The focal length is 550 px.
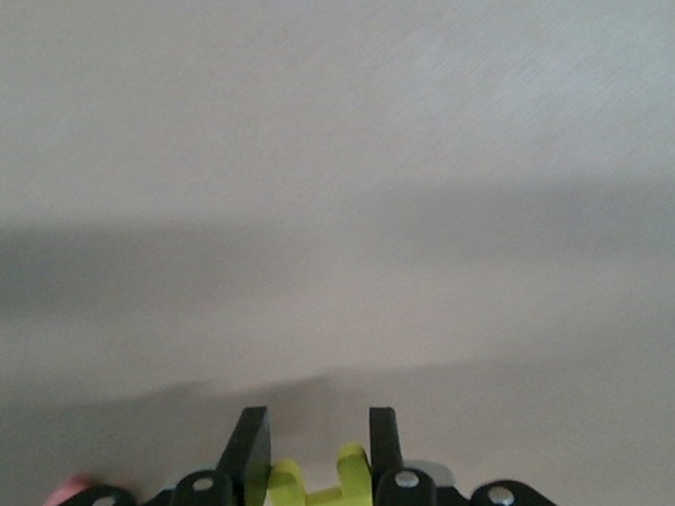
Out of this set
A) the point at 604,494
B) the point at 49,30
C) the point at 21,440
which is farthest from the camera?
the point at 604,494

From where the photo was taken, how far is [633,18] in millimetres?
193

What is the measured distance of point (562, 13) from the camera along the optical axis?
0.191 metres

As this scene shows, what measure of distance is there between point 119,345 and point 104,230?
0.136 ft

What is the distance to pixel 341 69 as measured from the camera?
0.188m

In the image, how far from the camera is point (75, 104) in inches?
7.20

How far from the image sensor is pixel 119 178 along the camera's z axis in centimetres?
18.8

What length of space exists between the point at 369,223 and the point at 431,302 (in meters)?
0.038

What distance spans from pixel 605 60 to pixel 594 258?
0.074 meters

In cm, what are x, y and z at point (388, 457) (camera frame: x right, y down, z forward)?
(1.2, 4.8, 12.9)

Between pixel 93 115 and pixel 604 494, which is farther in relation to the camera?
pixel 604 494

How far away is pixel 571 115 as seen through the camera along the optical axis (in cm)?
19.7

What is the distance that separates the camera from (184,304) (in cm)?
19.6

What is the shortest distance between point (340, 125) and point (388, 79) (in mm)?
24

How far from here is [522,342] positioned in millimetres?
209

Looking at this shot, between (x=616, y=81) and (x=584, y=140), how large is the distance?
2.5cm

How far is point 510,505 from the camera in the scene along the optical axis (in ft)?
0.344

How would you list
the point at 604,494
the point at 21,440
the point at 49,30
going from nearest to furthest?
the point at 49,30 → the point at 21,440 → the point at 604,494

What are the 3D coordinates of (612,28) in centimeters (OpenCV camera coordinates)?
(10.1, -8.3, 19.3)

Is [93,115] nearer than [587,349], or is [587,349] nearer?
[93,115]

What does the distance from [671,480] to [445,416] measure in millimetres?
103

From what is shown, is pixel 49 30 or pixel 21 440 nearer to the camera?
pixel 49 30

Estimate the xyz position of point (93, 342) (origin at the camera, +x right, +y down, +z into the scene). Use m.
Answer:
(-0.087, 0.032, 0.196)
